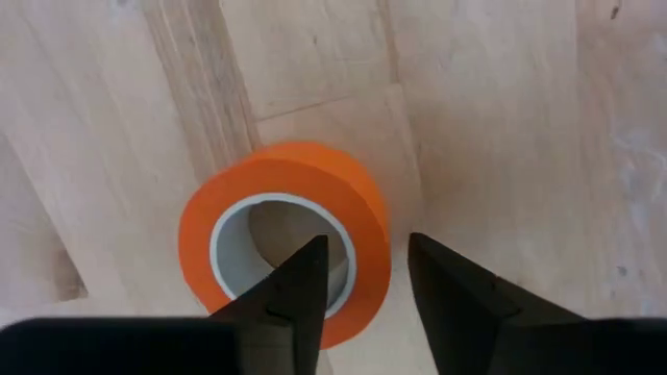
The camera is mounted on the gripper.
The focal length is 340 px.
**Depth ordering question: the spot at pixel (493, 230) in front of the spot at pixel (10, 197) relative to the camera?**
yep

**Tell me the distance from the viewpoint to the orange tape roll at (286, 234).**
4.5 in

**Distance of the spot at pixel (603, 147) from the lens?**
3.8 in

**The spot at pixel (13, 129) vs the spot at pixel (380, 43): is the first one nearer the camera?**
nope

**How far away from the viewer does the spot at pixel (521, 271) sit?**
4.3 in

**What depth would a depth sensor at the camera report for the spot at pixel (496, 183)?**
4.0 in

